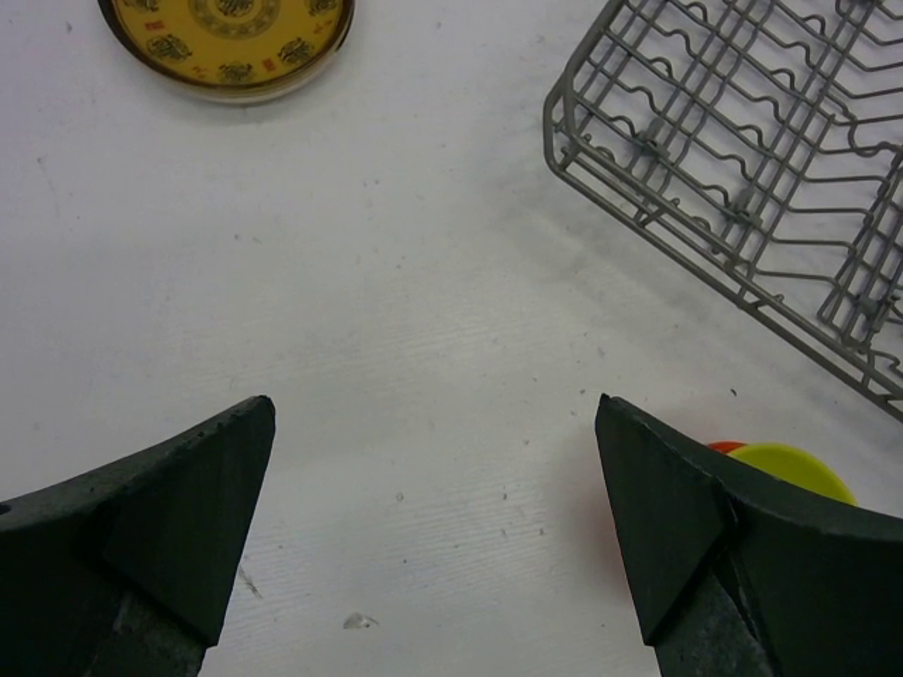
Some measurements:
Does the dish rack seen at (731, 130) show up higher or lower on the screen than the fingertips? Higher.
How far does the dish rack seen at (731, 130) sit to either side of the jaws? 0.209 meters to the right.
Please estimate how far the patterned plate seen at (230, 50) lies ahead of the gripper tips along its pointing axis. 0.283 meters.
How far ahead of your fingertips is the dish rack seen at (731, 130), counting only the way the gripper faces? 0.300 meters.
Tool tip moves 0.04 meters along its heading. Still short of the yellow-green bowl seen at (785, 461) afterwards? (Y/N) Y.
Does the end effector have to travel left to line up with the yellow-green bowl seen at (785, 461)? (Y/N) N.
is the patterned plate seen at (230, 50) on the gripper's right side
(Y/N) N.
